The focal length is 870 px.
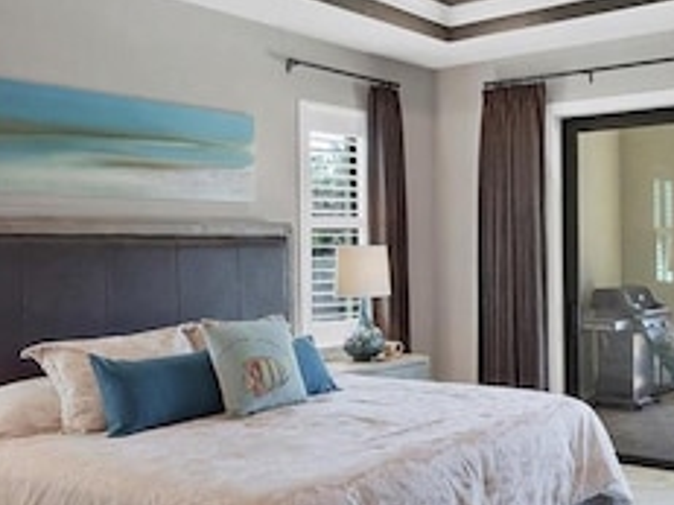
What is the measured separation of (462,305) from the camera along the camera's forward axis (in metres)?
5.99

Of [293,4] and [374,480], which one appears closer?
[374,480]

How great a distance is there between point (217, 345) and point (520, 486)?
1.41m

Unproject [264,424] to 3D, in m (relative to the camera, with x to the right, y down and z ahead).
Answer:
(-0.25, 0.66, 3.48)

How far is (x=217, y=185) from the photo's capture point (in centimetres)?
484

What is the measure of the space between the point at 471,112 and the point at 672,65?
1.50 metres

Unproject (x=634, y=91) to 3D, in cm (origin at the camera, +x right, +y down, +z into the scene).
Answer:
(183, -99, 505)

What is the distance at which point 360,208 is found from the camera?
18.5 ft

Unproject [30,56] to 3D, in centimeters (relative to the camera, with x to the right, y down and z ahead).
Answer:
(-130, -87, 422)

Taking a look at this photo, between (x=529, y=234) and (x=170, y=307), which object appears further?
(x=529, y=234)

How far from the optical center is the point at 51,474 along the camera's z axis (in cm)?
310

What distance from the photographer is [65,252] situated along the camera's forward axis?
13.8 ft

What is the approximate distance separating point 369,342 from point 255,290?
2.37ft

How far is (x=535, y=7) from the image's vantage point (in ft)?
16.4

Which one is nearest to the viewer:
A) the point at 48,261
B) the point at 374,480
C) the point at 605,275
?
the point at 374,480

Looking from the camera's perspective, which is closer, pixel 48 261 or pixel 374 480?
pixel 374 480

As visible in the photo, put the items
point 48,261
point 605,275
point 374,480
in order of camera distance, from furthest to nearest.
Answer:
point 605,275 → point 48,261 → point 374,480

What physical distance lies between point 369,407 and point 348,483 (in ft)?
3.44

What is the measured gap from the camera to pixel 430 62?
5.94 m

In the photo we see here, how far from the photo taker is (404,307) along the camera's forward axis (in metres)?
5.78

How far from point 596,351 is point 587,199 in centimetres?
101

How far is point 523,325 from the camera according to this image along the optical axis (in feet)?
18.2

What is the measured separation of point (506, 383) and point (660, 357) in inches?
40.8
